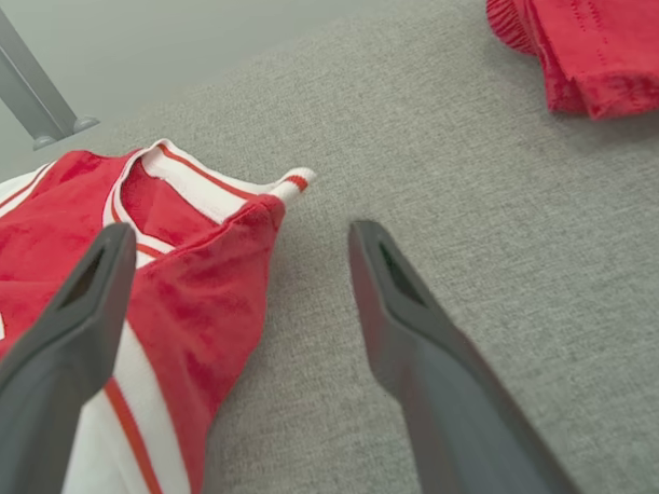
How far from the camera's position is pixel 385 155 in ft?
0.799

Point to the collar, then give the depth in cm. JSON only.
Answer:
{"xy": [179, 186], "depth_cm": 25.0}

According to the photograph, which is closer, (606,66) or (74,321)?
(74,321)

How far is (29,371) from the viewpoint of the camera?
7.0 cm

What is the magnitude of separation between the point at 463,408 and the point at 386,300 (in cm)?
2.1

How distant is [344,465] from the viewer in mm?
162

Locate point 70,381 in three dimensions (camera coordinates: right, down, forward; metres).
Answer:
(-0.038, 0.020, 0.075)

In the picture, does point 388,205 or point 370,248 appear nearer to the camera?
point 370,248

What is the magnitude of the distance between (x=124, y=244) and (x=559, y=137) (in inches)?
7.29

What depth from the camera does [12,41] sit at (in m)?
0.597

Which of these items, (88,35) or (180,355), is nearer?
(180,355)

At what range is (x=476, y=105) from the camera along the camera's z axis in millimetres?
251

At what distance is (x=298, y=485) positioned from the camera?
0.530 feet

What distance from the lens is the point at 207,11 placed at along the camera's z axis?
25.20 inches

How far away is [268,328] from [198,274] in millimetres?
45

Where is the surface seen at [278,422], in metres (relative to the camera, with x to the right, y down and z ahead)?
(-0.016, 0.055, 0.174)

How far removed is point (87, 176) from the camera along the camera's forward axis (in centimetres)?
28.6

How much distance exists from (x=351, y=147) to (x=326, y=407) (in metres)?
0.125
